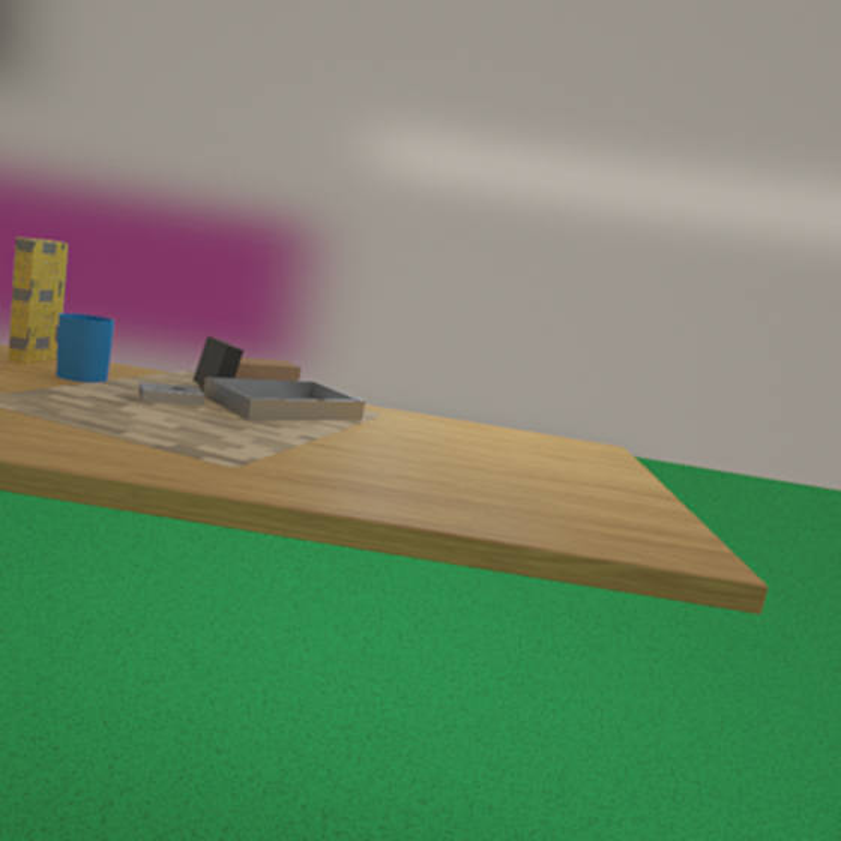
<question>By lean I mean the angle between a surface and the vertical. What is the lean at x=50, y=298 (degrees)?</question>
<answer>0</answer>
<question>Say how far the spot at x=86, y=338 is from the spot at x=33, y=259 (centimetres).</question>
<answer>15.9</answer>
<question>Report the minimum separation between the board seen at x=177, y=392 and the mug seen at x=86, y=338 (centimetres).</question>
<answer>6.9</answer>
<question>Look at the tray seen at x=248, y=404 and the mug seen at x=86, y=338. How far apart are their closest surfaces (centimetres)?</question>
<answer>13.8</answer>
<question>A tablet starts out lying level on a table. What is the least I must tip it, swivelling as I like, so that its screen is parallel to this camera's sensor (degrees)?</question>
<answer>79</answer>
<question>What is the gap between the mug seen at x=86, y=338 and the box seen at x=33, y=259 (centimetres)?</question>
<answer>6.7</answer>
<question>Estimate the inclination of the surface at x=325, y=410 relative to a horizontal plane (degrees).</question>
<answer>90</answer>
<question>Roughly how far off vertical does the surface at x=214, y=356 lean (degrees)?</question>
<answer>12</answer>
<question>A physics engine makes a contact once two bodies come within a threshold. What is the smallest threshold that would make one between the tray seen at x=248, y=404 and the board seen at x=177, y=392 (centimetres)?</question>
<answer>1.0</answer>
